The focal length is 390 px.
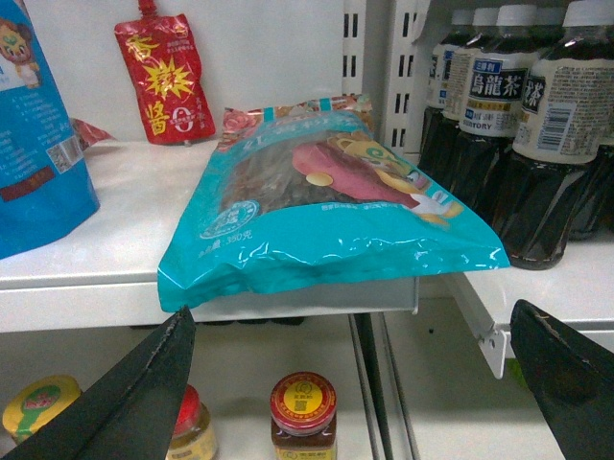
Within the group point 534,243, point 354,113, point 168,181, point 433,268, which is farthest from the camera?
point 354,113

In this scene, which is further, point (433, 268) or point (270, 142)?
point (270, 142)

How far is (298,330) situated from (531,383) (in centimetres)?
57.6

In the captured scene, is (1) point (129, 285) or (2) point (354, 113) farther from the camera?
(2) point (354, 113)

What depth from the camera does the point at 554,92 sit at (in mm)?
277

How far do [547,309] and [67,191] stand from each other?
0.391 metres

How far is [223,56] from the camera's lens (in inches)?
19.40

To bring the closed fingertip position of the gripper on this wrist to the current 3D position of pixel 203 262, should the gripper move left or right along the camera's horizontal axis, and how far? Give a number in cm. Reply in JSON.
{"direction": "left", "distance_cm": 7.6}

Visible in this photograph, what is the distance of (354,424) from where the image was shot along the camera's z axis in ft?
1.659

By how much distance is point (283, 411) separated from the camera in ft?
1.286

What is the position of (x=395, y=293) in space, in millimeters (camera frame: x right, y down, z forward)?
(52, 37, 253)

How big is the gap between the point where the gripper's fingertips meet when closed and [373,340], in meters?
0.541

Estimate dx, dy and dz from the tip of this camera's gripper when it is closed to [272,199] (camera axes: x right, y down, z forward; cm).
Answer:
(-3.9, -4.9, 16.6)

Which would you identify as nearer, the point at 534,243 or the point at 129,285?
the point at 129,285

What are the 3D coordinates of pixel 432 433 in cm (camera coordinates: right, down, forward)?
(14.5, 24.7, 48.5)

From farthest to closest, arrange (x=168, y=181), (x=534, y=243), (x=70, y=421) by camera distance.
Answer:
(x=168, y=181), (x=534, y=243), (x=70, y=421)

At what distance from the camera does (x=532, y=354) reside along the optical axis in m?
0.090

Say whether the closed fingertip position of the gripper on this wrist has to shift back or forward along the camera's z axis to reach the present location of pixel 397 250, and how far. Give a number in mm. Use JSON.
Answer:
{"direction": "forward", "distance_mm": 120}

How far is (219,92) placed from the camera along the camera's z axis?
0.512 metres

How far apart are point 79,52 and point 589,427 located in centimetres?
59.7

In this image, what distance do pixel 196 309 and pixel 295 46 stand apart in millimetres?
389

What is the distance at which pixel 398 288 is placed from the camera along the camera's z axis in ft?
0.827

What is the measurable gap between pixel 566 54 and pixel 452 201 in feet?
0.433

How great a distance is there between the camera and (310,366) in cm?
58.7

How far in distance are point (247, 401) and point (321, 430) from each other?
0.566 ft

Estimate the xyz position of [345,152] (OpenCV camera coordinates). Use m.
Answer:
(0.025, -0.073, 0.331)

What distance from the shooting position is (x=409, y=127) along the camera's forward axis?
559 millimetres
